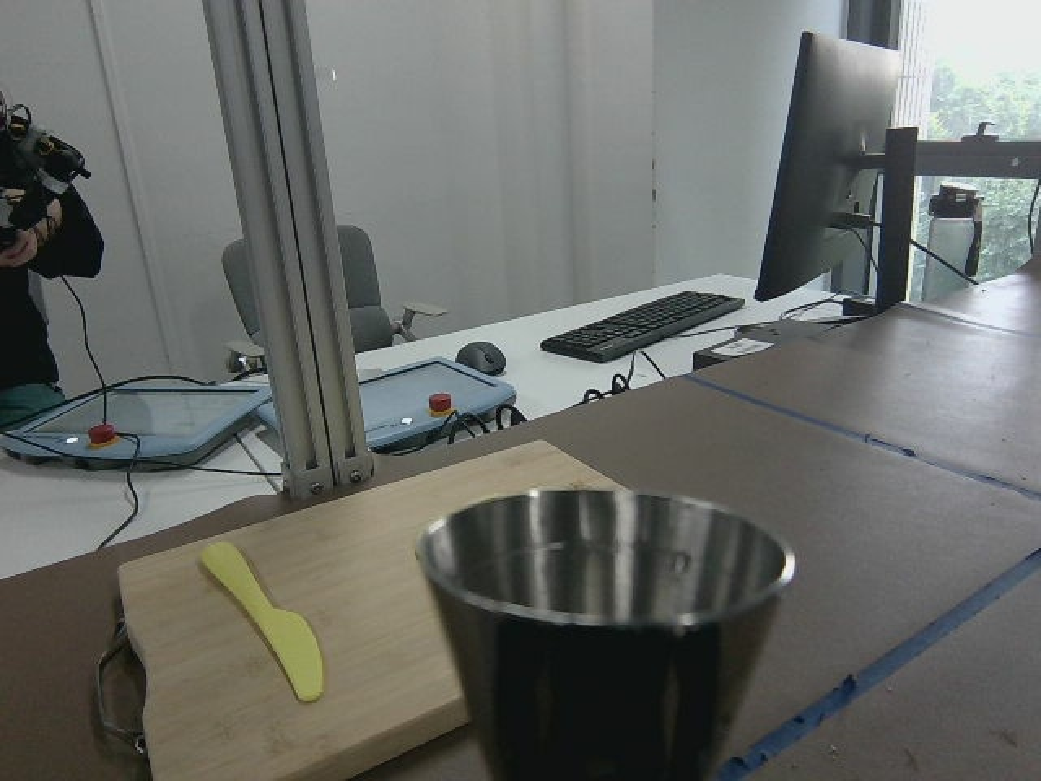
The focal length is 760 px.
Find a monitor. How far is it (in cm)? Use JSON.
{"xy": [843, 88], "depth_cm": 97.4}
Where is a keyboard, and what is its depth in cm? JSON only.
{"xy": [612, 337], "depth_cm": 128.5}
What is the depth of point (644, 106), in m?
2.298
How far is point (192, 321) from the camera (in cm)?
233.5
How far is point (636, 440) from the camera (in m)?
0.671
